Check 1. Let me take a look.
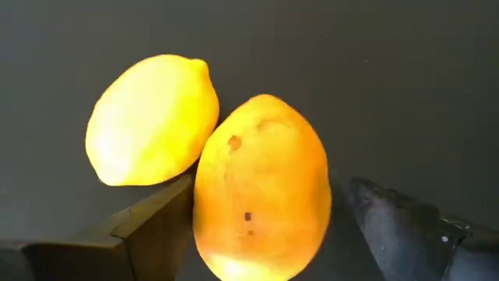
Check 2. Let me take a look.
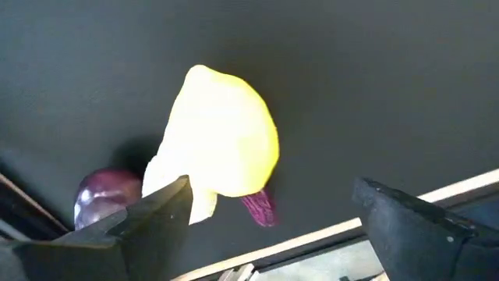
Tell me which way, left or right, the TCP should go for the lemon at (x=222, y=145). left
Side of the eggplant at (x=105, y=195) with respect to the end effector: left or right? left
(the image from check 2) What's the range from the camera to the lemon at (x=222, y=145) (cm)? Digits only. 11.7
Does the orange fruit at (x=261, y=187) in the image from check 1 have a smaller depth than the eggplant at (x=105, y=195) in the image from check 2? Yes
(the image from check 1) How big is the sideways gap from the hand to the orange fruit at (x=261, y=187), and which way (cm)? left: 0.7
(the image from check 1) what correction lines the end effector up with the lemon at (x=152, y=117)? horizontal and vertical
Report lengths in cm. left: 5.0, then up: 3.0
